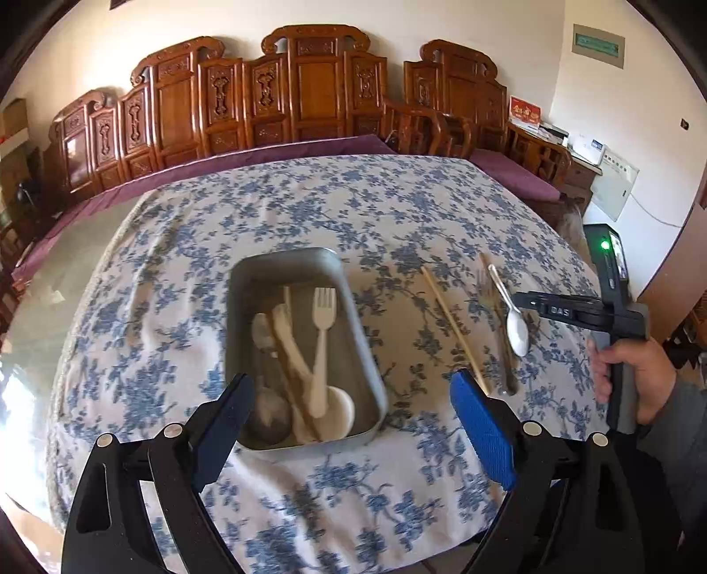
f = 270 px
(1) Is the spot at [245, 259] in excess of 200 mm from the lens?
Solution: Yes
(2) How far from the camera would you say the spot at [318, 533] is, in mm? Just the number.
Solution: 157
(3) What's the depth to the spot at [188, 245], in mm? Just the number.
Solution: 388
